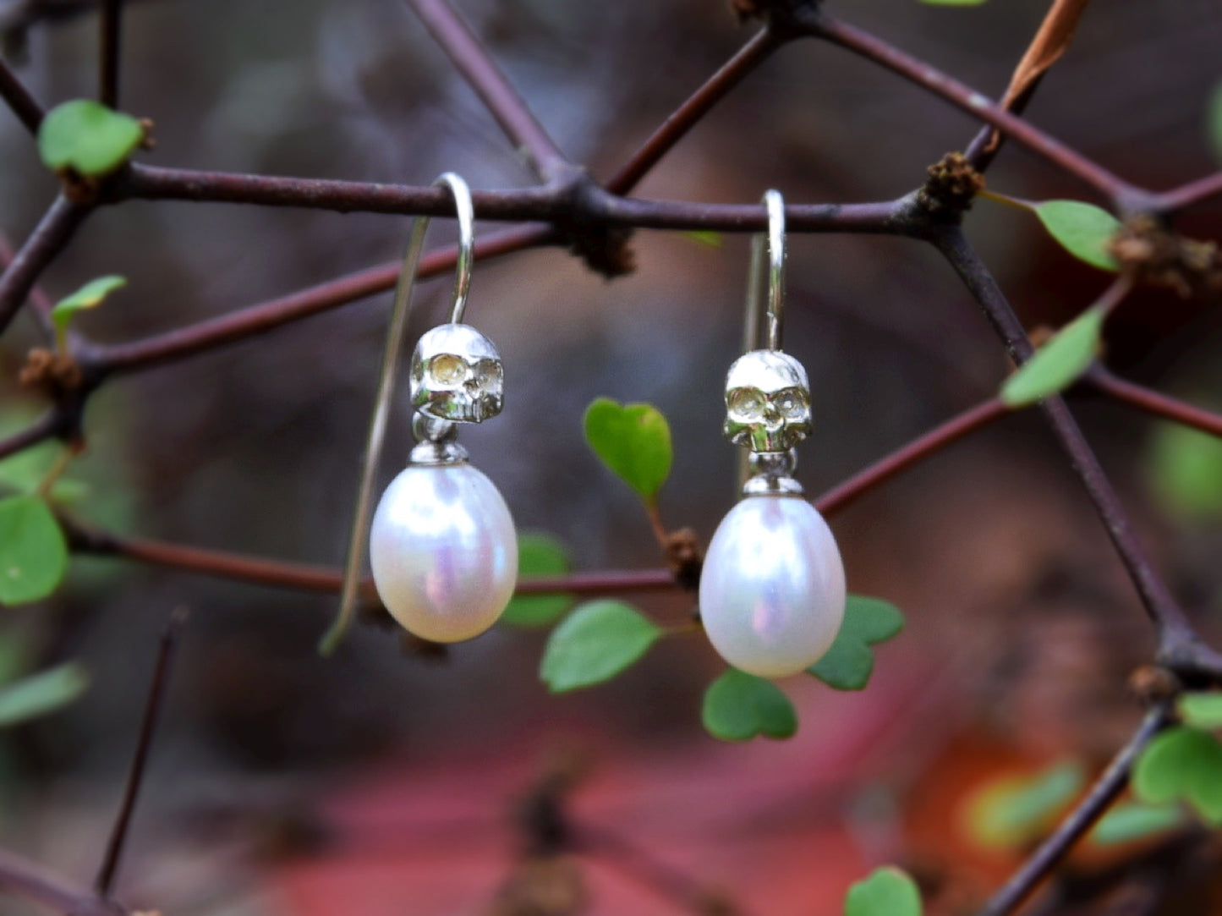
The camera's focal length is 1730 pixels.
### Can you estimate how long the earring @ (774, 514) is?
26 mm

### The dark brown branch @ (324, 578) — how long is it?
42 mm

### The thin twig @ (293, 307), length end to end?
31 mm

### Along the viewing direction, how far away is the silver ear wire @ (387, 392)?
111 mm

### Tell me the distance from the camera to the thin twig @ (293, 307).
110 mm

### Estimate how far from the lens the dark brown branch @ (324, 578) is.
120 mm

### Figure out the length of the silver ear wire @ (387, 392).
31 mm

